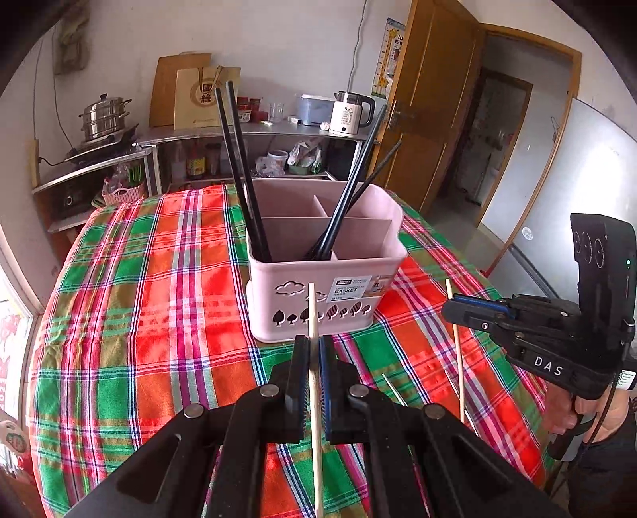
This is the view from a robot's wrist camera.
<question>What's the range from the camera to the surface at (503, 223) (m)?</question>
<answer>Estimated at 2.13m.</answer>
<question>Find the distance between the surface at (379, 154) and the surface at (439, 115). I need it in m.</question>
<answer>Around 0.57m, point to point.</answer>
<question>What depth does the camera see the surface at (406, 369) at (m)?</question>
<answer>Maybe 0.25m.</answer>
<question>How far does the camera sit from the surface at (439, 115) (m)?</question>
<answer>The camera is 1.17m from the surface at (439, 115).</answer>
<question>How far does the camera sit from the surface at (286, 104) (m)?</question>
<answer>1.20m.</answer>
